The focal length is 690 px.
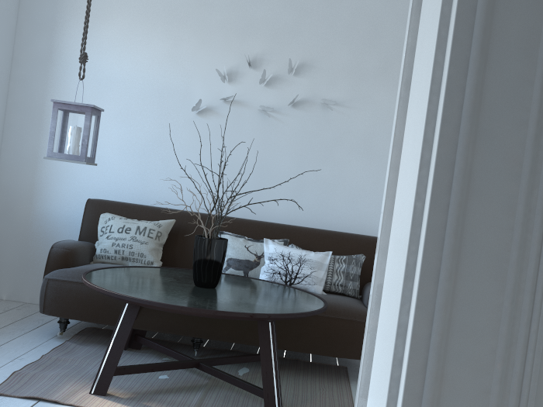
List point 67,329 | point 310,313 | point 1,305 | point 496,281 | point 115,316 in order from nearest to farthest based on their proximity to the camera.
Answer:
point 496,281, point 310,313, point 115,316, point 67,329, point 1,305

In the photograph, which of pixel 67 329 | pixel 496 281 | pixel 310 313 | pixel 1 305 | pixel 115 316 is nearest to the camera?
pixel 496 281

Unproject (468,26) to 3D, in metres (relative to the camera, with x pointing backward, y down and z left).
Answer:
(-0.92, -0.24, -0.26)

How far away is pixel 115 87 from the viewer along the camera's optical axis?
5.02m

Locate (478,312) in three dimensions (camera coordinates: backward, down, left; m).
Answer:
(-0.92, 0.15, -0.28)

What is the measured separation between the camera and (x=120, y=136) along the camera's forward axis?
502 centimetres

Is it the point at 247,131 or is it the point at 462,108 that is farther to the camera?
the point at 247,131

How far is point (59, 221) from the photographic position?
5.06 m

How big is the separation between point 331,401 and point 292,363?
0.73 meters

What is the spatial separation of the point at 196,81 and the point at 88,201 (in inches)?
45.4

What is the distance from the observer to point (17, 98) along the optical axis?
5.06 metres

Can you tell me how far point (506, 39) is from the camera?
2.99 feet

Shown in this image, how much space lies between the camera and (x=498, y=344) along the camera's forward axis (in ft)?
3.01

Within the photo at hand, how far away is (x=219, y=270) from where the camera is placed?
367cm

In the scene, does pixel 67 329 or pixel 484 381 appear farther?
pixel 67 329

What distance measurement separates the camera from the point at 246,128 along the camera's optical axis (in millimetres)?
4971

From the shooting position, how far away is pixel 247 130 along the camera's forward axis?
16.3ft

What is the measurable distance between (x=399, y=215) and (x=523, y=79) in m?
0.29

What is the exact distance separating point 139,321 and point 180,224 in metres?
0.91

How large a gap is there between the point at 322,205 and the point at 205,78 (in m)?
1.24

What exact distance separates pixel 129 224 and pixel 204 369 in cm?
135

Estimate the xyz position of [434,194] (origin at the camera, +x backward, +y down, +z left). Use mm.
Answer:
(-923, -13, -220)

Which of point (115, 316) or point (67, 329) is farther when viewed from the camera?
point (67, 329)
